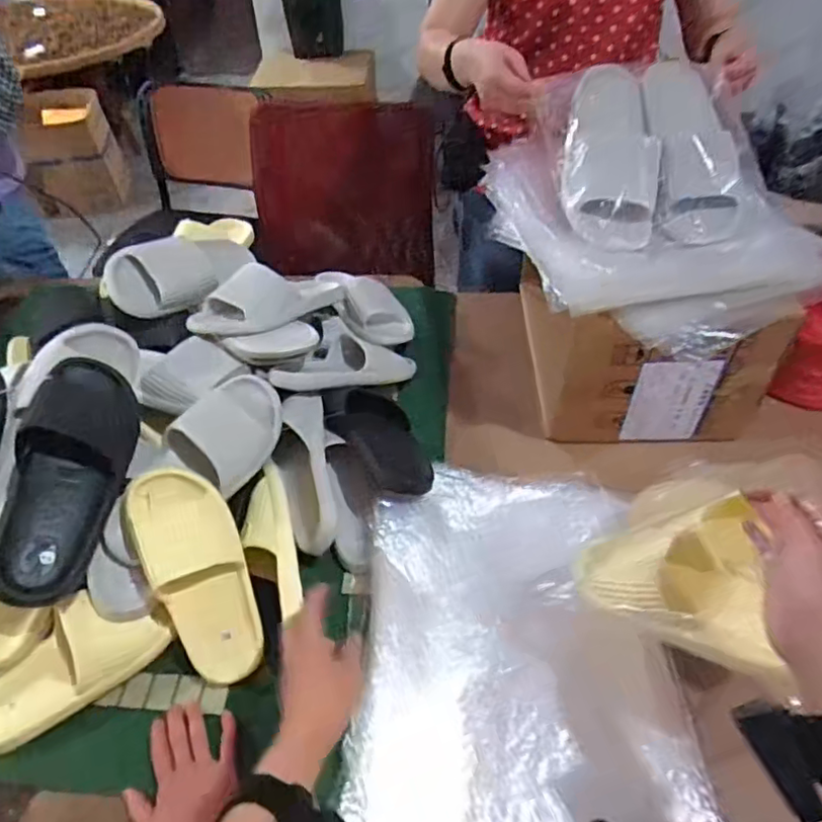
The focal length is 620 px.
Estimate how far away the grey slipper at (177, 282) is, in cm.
100.1
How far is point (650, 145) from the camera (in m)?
0.773
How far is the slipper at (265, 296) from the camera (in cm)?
92.2
